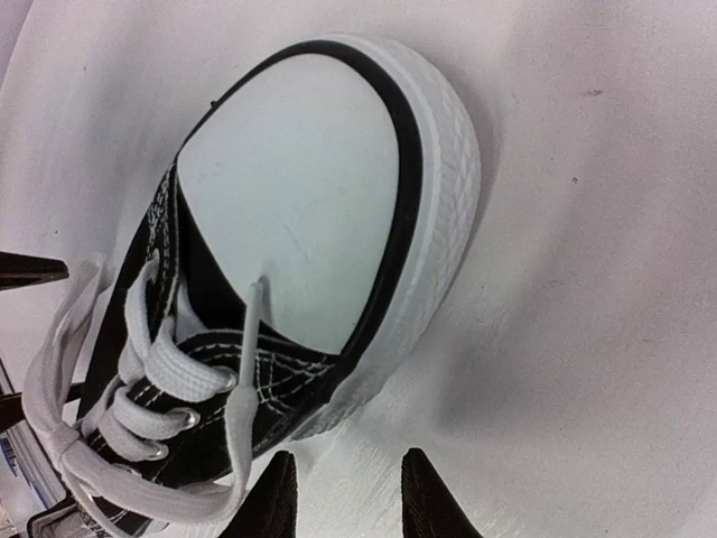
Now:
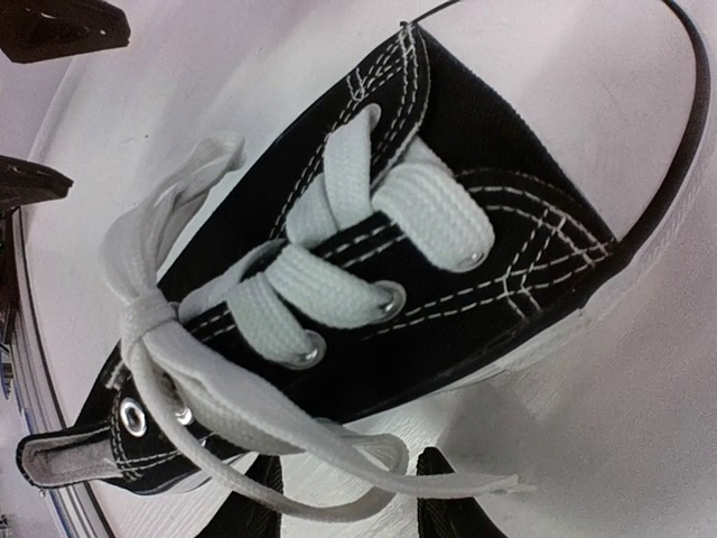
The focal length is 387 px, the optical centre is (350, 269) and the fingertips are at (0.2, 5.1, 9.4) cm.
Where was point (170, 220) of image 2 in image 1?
[65, 353]
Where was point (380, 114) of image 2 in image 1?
[159, 261]
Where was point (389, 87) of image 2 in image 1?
[162, 235]
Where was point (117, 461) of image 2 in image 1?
[89, 526]
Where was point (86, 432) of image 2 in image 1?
[70, 504]
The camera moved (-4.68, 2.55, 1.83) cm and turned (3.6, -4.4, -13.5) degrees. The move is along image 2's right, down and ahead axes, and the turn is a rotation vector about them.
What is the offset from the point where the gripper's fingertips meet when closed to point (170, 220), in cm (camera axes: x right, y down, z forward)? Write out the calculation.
In image 1: (65, 353)
Lens distortion: too large to triangulate
Depth by eye ≈ 8.7 cm
Right of the camera ≈ -4.4 cm
Down from the camera ≈ -1.2 cm
Offset = (right, down, depth) − fingertips = (-4.4, -1.2, 8.7) − (0.2, 5.1, 9.4) = (-4.6, -6.3, -0.7) cm
Between the fingers? no
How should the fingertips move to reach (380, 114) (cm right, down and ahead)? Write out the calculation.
In image 1: (159, 261)
Lens distortion: too large to triangulate
Depth by eye ≈ 7.4 cm
Right of the camera = (x − centre x) × depth ÷ focal length = (380 − 350) × 7.4 ÷ 387 = 0.6 cm
Down from the camera = (y − centre y) × depth ÷ focal length = (114 − 269) × 7.4 ÷ 387 = -3.0 cm
Offset = (right, down, depth) − fingertips = (0.6, -3.0, 7.4) − (0.2, 5.1, 9.4) = (0.4, -8.1, -2.0) cm
Between the fingers? no
